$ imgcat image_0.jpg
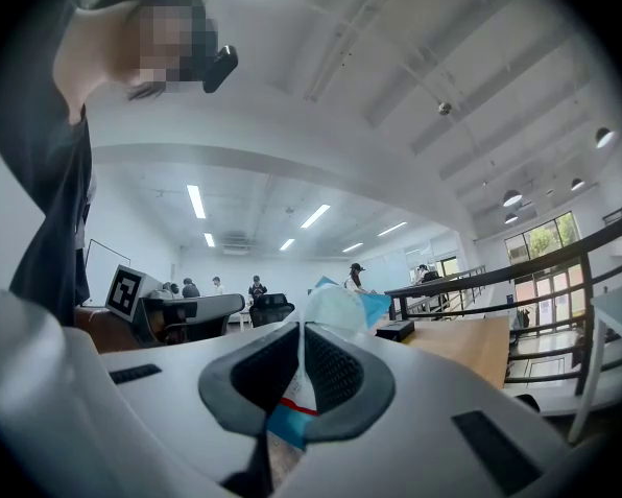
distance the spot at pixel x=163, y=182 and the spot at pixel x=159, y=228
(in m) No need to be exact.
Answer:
2.2
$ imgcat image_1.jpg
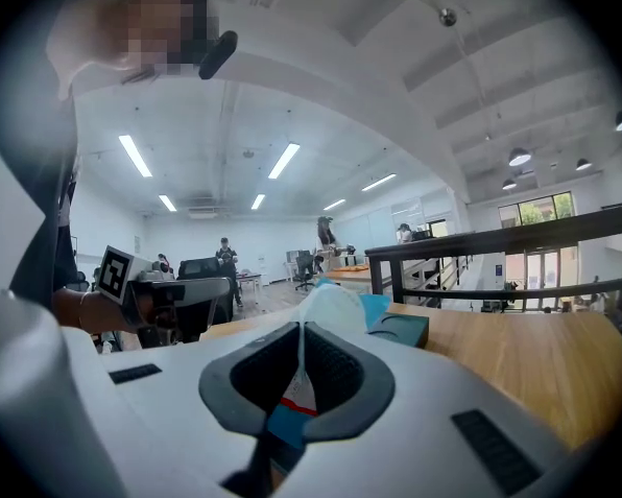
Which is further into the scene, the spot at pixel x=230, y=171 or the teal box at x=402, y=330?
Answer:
spot at pixel x=230, y=171
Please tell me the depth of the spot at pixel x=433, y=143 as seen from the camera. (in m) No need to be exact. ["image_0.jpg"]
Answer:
2.5
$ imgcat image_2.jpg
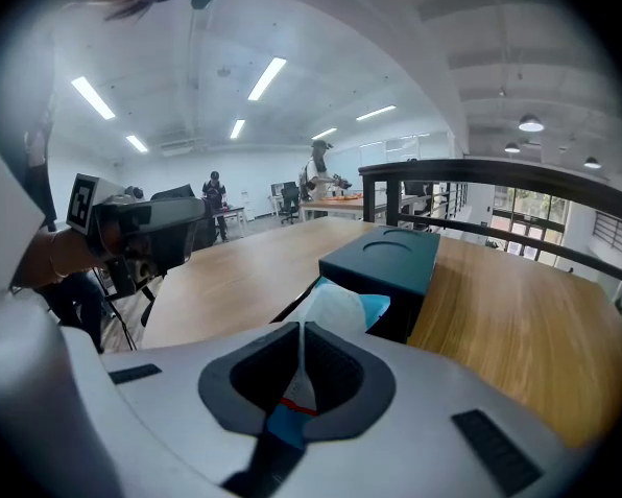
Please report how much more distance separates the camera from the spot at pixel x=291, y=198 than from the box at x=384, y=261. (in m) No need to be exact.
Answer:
3.9
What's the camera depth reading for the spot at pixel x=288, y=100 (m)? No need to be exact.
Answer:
3.4
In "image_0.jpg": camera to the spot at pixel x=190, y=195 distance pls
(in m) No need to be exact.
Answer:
2.4
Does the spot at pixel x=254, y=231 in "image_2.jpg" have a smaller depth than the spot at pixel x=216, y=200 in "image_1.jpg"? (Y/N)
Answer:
Y
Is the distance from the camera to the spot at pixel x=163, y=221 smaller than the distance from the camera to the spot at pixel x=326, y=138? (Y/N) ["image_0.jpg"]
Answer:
N
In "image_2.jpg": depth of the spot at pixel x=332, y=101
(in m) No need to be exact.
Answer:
3.8
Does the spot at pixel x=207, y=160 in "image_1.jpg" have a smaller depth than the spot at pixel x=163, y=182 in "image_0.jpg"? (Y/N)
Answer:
N
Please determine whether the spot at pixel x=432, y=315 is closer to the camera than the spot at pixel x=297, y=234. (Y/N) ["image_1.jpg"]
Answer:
Y
